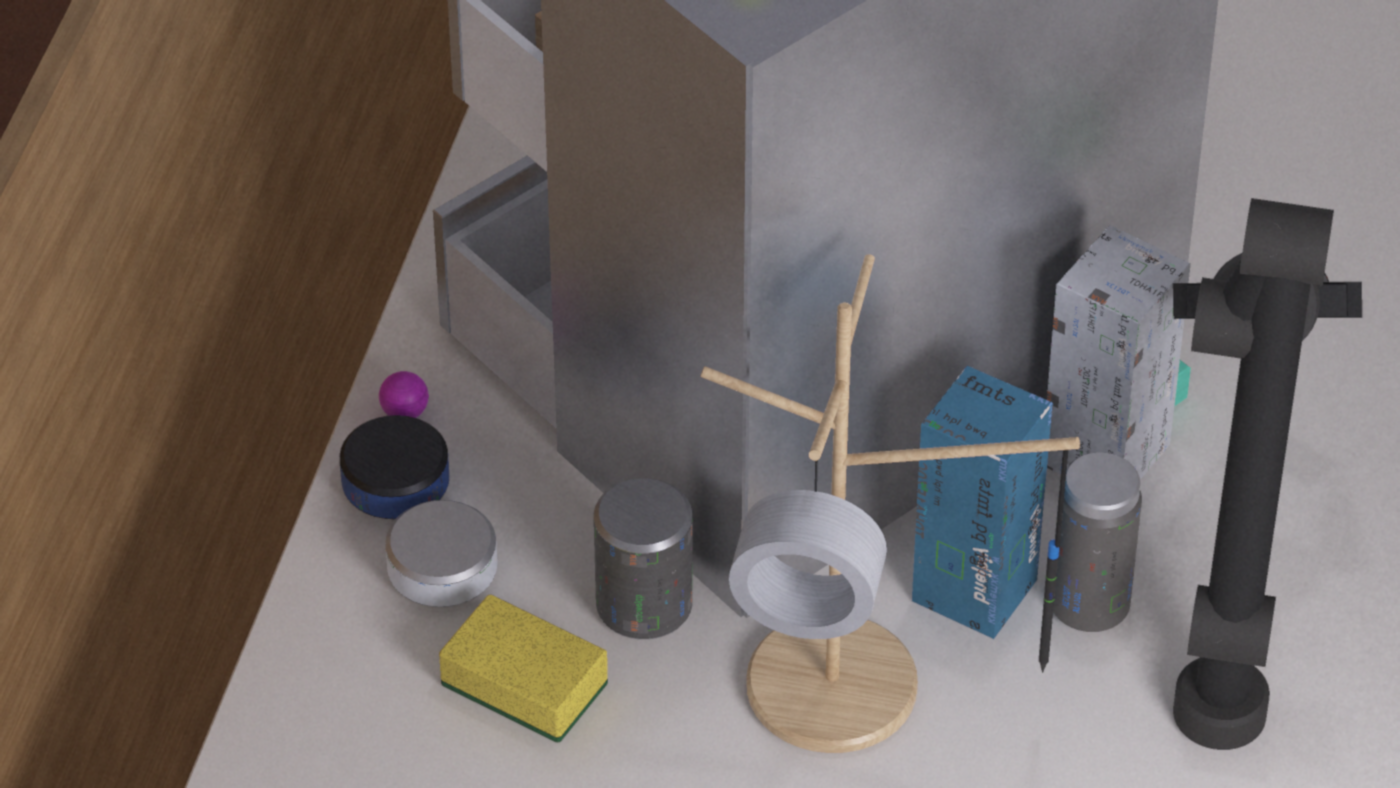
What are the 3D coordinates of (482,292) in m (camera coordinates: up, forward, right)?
(0.080, 3.539, -0.171)

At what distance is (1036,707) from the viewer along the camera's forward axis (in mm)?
3375

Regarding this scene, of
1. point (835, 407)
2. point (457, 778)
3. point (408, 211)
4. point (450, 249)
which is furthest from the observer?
point (408, 211)

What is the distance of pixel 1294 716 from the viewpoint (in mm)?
3369

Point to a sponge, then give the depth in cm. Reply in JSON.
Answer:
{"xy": [523, 668], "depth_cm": 335.0}

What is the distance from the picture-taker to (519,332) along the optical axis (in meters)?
3.521

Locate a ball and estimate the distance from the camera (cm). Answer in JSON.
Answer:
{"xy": [403, 394], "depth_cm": 354.1}

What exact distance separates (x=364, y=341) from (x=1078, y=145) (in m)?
1.109

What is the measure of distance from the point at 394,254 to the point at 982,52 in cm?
124.7

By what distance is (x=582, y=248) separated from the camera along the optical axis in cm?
333.5

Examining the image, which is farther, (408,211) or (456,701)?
(408,211)

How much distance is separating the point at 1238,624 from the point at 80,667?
0.934 metres

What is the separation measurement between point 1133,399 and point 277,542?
98.8 centimetres

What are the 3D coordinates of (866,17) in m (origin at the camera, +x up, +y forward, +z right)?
(0.257, 3.062, 0.113)

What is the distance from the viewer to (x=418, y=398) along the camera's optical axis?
354.6cm

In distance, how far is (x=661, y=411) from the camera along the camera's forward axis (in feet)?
11.042

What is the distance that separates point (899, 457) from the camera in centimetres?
317.4

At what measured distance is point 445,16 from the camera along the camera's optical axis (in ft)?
14.277

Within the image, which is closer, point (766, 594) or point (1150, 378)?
point (766, 594)
